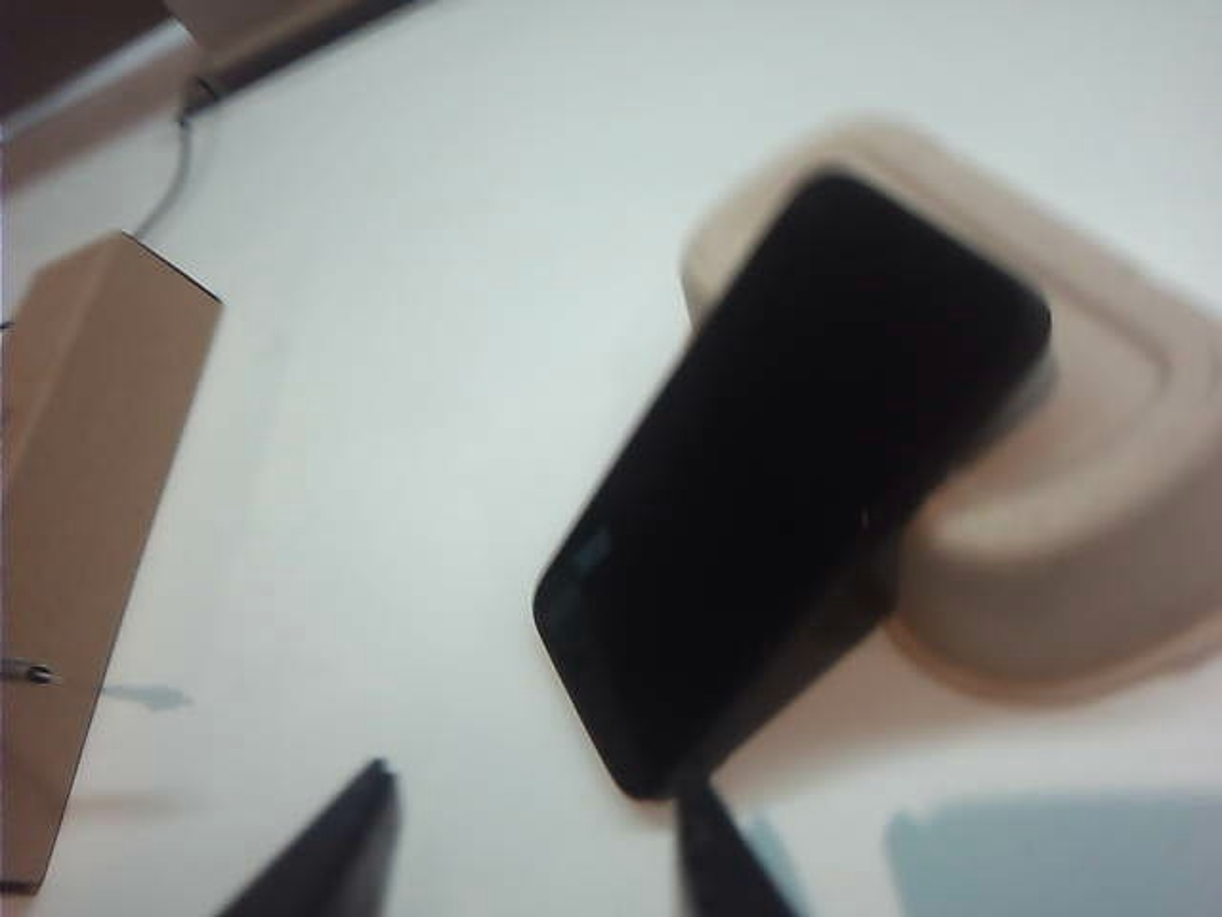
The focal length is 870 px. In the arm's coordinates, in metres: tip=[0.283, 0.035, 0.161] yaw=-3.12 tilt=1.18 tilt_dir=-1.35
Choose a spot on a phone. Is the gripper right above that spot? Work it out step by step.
Phone: pixel (715, 577)
Where the gripper would land: below the picture
Error right in the picture ~ -0.016 m
Error up in the picture ~ 0.075 m
Picture right, in the arm's axes = (cos(yaw), sin(yaw)) = (cos(-3.12), sin(-3.12)) = (-1.000, -0.022)
Picture up, in the arm's axes = (-sin(yaw), cos(yaw)) = (0.022, -1.000)
Move = error right * picture right + error up * picture up = -0.016 * (-1.000, -0.022) + 0.075 * (0.022, -1.000) = (0.018, -0.075) m
Goal = tip + move = (0.283, 0.035) + (0.018, -0.075) = (0.301, -0.040) m
Distance to move = sqrt(0.018**2 + (-0.075)**2) = 0.077 m
Lined up (within 0.02 m)? 0.077 >= 0.02, so no
